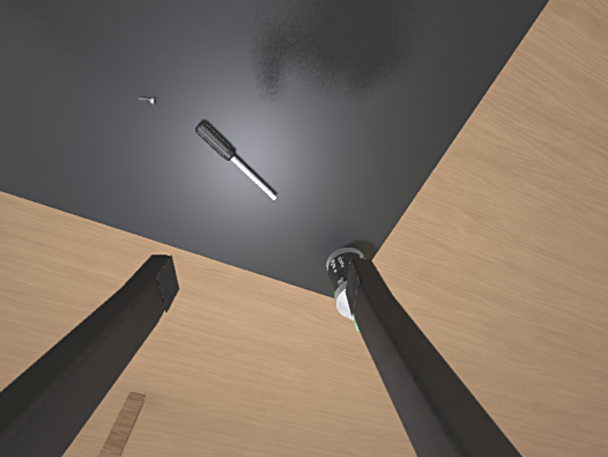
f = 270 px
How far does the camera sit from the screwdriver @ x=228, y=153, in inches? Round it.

14 in

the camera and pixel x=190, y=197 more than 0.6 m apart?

no

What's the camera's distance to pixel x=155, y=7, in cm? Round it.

29 cm

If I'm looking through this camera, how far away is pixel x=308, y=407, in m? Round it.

2.07 m

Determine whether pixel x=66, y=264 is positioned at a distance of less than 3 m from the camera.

yes

